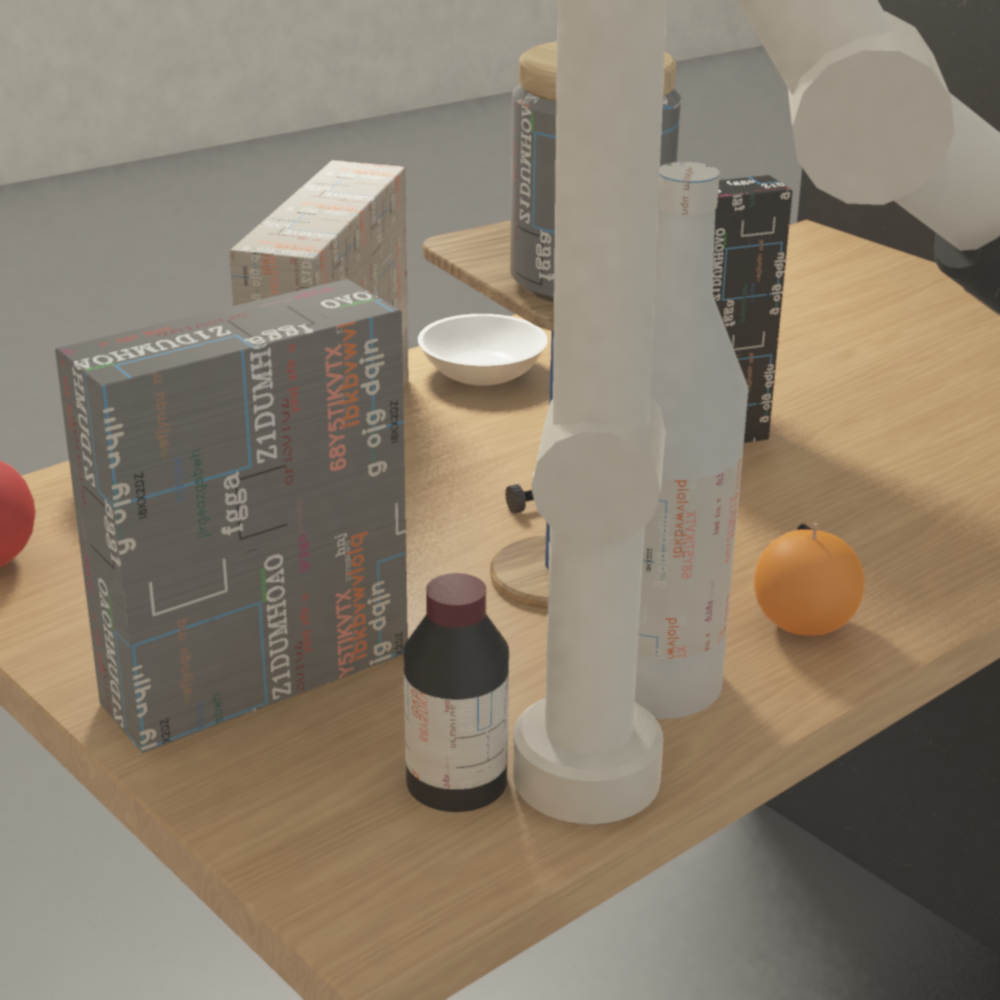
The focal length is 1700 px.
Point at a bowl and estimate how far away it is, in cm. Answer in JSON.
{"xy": [482, 347], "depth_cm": 137.0}
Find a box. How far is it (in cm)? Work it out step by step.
Location: (239, 505)
Endpoints: (225, 308), (275, 702)
Apparent size = √((275 − 225)² + (702 − 308)²) = 397 px
Physical size ≈ 22.3 cm
Distance from the camera = focal length × physical size ÷ apparent size = 1700 × 22.3 ÷ 397 = 95.5 cm
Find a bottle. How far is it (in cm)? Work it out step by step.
Location: (692, 459)
Endpoints: (683, 716), (709, 165)
Apparent size = √((709 − 683)² + (716 − 165)²) = 552 px
Physical size ≈ 30.5 cm
Distance from the camera = focal length × physical size ÷ apparent size = 1700 × 30.5 ÷ 552 = 93.9 cm
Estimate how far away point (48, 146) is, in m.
4.001
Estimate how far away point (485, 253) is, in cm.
98.2
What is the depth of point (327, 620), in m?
0.949
